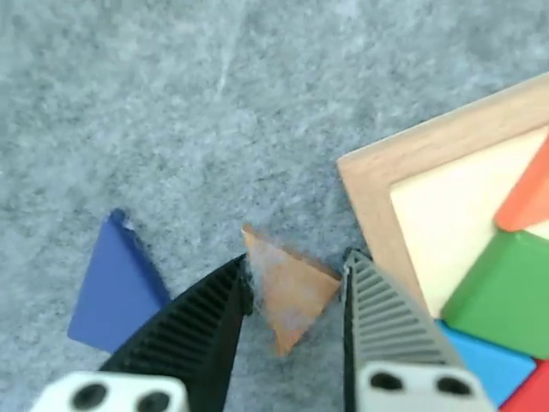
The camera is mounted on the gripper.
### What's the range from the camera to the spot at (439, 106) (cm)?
9.9 cm

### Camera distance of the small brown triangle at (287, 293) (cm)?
11.5 cm

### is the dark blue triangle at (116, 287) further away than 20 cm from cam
nope

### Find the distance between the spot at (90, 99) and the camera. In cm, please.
10.1 cm

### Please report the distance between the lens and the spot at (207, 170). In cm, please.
10.8 cm

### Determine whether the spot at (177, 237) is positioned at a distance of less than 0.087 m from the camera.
nope

